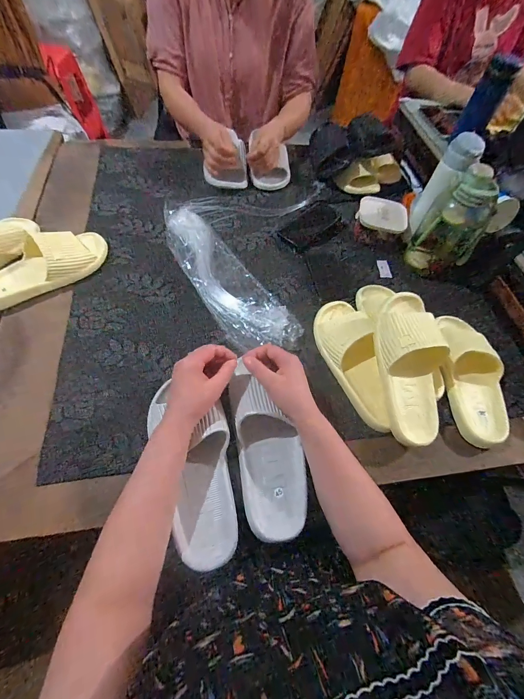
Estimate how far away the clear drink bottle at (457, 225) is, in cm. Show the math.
Edge pixels: (491, 168), (422, 274)
True size ≈ 26.3 cm
Apparent size = √((491 - 422)² + (274 - 168)²) = 126 px
Focal length ≈ 310 px
Distance from the camera = focal length · true size / apparent size = 310 · 26.3 / 126 = 64.7 cm
